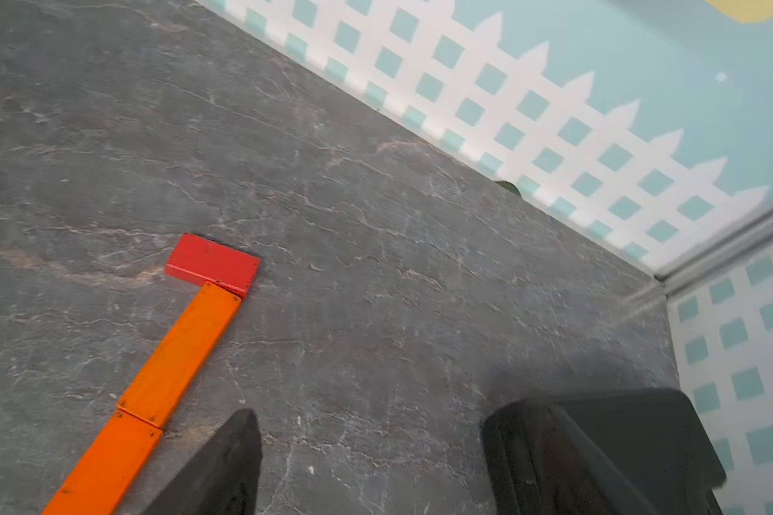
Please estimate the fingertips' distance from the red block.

26.8 cm

